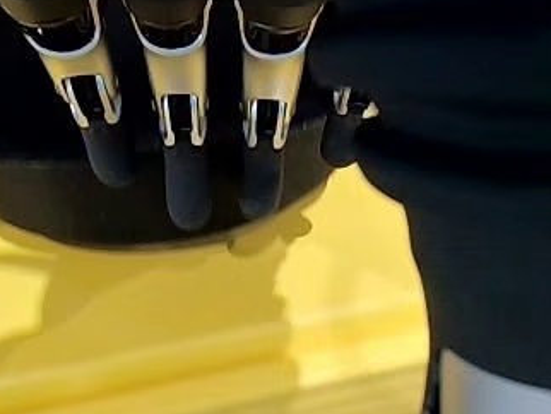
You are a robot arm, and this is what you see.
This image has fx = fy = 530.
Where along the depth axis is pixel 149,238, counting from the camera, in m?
0.171 meters
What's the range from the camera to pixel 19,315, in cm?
16.0 centimeters
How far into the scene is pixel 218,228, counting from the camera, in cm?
17.3 centimeters
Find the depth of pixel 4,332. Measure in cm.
15.6 centimeters
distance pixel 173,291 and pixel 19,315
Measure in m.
0.050 meters
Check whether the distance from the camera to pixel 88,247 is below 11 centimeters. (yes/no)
no
